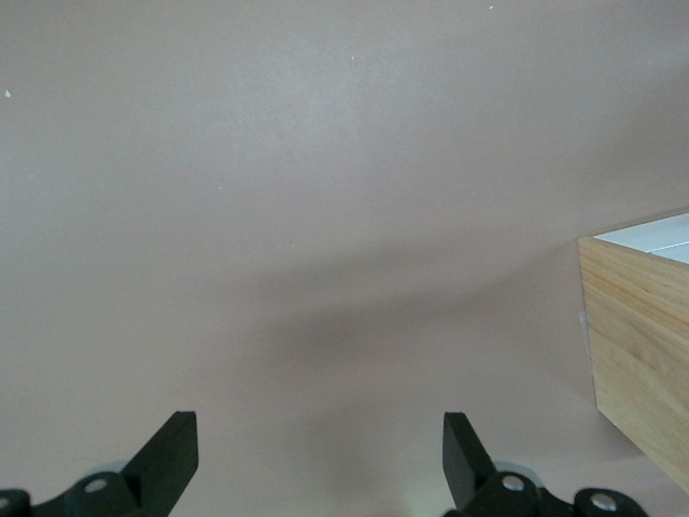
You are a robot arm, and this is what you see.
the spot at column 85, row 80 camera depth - 48 centimeters
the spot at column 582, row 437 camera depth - 60 centimeters
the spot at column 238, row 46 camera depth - 47 centimeters
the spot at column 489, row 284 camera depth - 55 centimeters
